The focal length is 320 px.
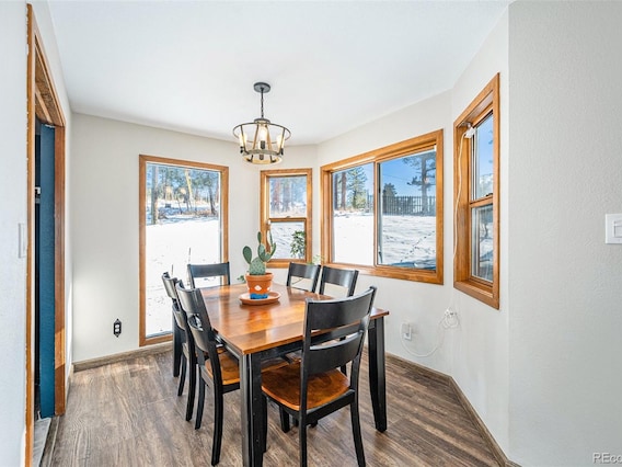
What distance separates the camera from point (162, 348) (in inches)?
133

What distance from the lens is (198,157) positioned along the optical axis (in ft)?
12.1

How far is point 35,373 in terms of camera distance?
2.23m

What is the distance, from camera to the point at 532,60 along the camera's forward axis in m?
1.61

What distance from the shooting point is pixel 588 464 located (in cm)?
148

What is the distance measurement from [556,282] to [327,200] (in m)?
2.65

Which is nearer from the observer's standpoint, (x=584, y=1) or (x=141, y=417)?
(x=584, y=1)

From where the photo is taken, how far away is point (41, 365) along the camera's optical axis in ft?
7.09

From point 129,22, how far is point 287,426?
2560 millimetres

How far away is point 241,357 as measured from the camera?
4.75ft

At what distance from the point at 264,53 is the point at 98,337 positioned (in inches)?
116

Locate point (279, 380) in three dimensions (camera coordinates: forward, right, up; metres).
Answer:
(1.74, -0.17, -0.81)

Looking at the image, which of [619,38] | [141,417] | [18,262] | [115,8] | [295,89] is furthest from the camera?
[295,89]

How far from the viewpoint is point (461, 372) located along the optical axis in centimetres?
236

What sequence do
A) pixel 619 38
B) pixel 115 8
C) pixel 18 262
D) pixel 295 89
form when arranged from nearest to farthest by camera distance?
pixel 18 262, pixel 619 38, pixel 115 8, pixel 295 89

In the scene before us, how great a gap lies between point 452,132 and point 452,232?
2.70 feet

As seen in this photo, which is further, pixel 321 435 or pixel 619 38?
pixel 321 435

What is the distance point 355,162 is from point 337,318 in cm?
245

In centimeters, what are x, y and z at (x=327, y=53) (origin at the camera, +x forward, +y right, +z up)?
(207, 11, 118)

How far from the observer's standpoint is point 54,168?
7.32 ft

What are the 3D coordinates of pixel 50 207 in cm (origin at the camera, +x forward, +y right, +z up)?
(220, -180, 18)

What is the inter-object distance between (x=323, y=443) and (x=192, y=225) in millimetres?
2732

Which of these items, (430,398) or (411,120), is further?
(411,120)
